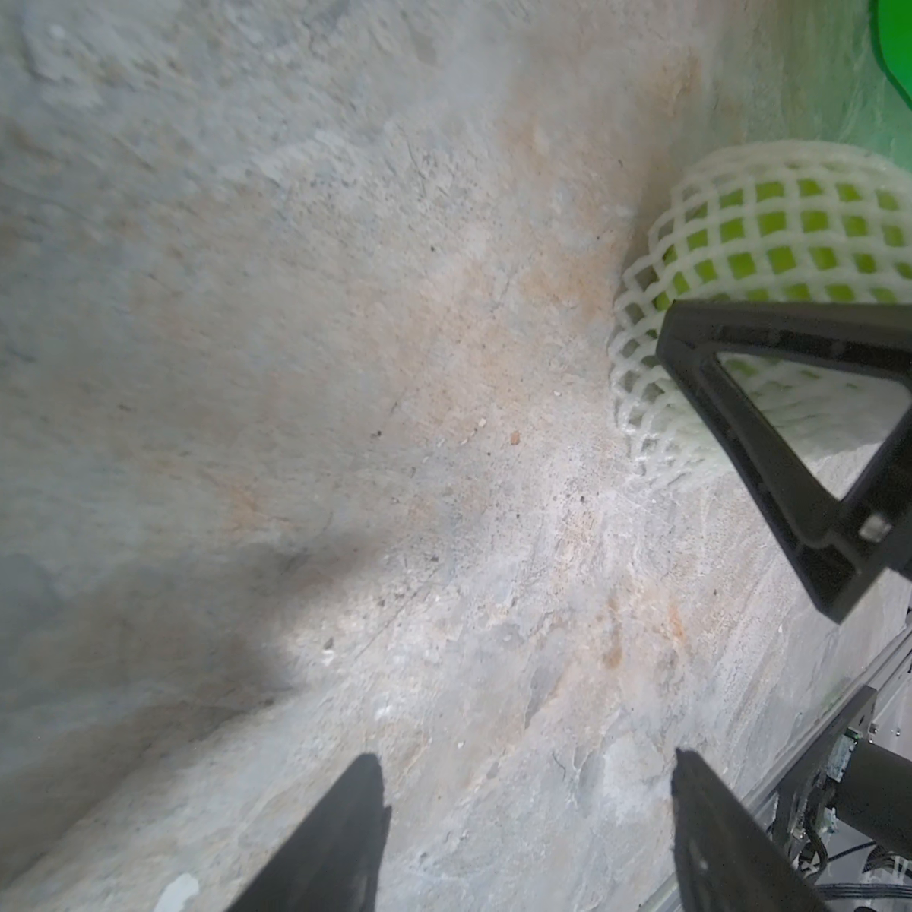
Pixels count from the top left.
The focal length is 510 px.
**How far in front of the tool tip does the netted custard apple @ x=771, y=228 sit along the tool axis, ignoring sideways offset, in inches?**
About 3 in.

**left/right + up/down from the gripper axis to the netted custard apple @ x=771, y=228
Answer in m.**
0.06 m to the right and 0.08 m up.

